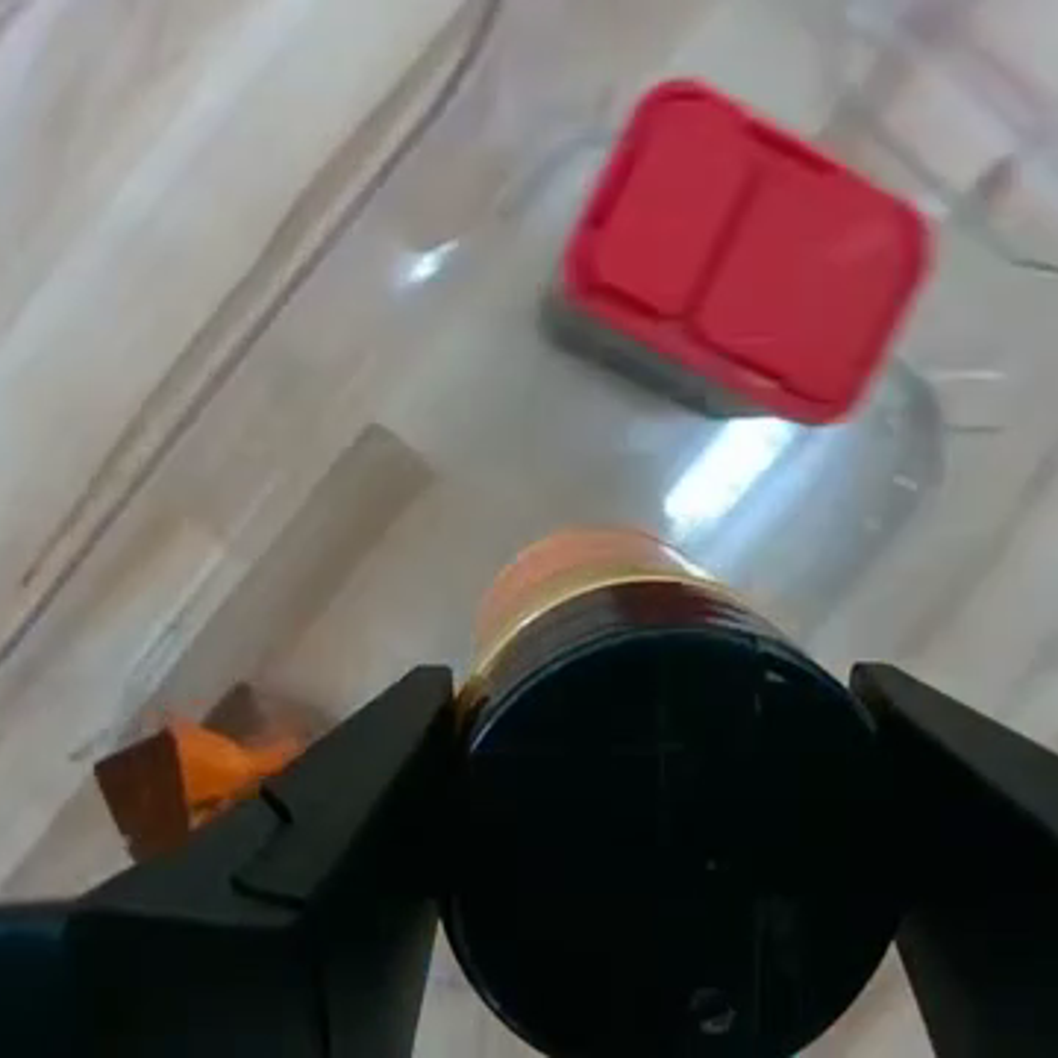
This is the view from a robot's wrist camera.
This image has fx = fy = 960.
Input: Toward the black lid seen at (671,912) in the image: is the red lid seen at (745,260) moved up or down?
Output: down
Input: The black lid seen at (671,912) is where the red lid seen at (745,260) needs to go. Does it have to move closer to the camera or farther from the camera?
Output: closer
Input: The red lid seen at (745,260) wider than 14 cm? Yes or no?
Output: no
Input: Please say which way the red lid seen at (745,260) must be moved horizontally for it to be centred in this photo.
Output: left
